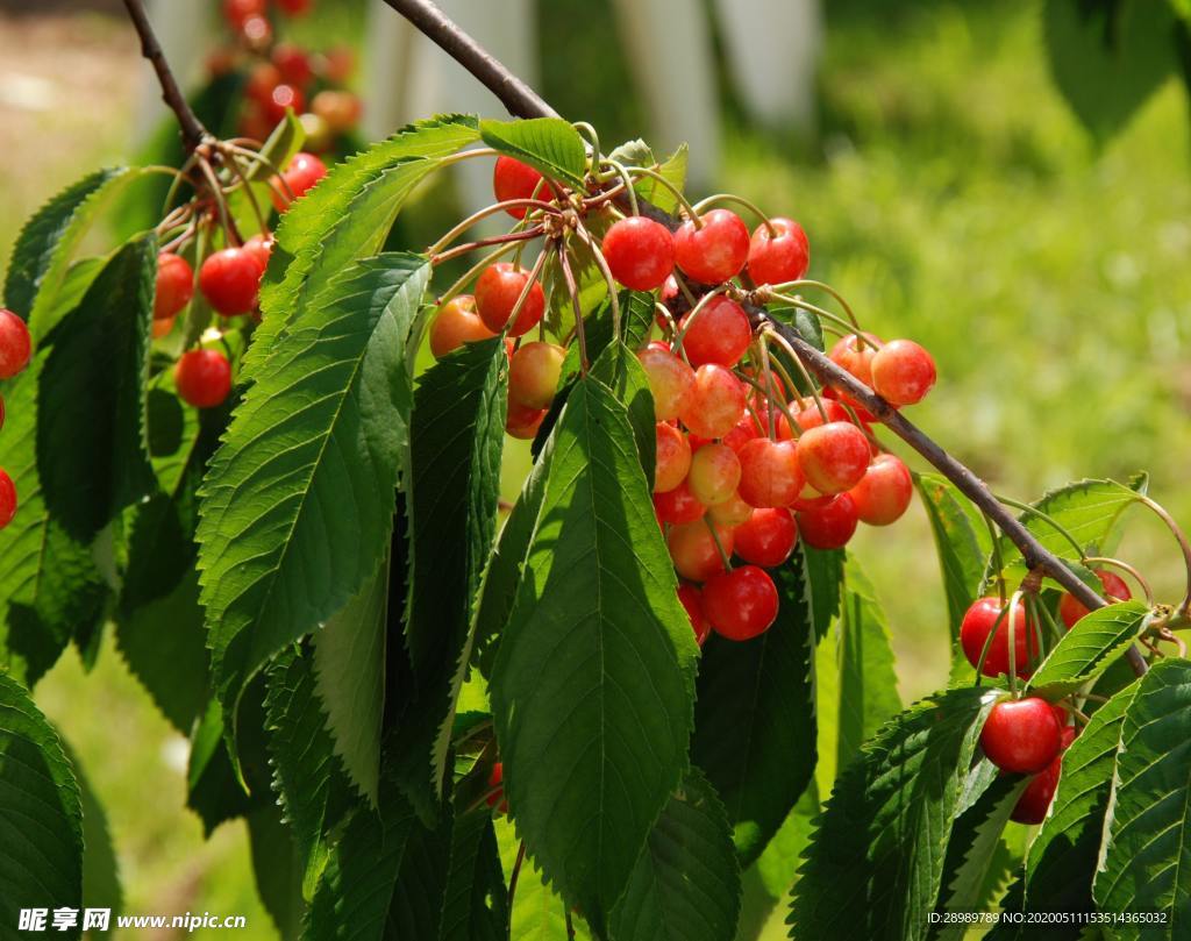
(1) What's the camera depth reading for the red cherry at <1021, 735>? In centimetres, please.
Solution: 49 centimeters
(2) What's the camera depth reading for the ripe red cherry at <1041, 788>? In centimetres, please.
Solution: 52 centimeters
(3) So how far away from us is the cluster of cherries at <715, 403> in this picture? In centimetres, please.
Solution: 49 centimeters
